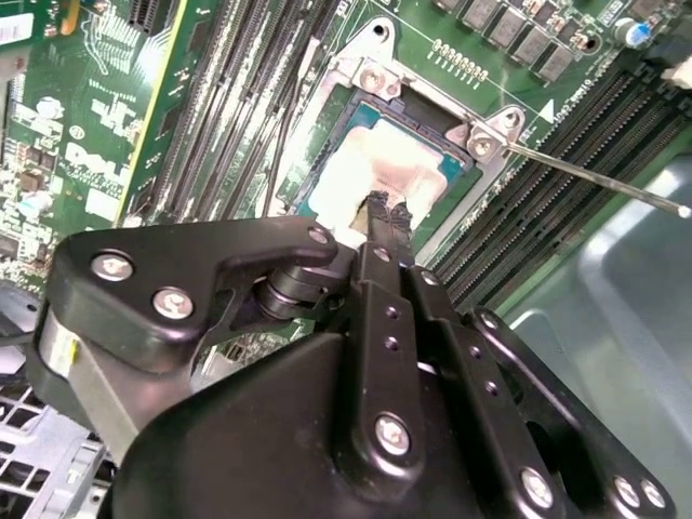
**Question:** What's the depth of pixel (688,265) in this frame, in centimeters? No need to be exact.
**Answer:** About 14 centimeters from the camera.

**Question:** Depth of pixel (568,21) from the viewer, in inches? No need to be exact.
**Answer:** It's roughly 5 inches from the lens.

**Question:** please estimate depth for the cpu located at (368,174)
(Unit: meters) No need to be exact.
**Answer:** Close to 0.16 meters.

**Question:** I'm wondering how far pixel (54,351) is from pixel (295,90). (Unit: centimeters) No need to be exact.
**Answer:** Approximately 11 centimeters.

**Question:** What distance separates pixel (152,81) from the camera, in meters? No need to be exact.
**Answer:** It's about 0.15 meters away.

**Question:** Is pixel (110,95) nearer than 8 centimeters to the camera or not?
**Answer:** Nope

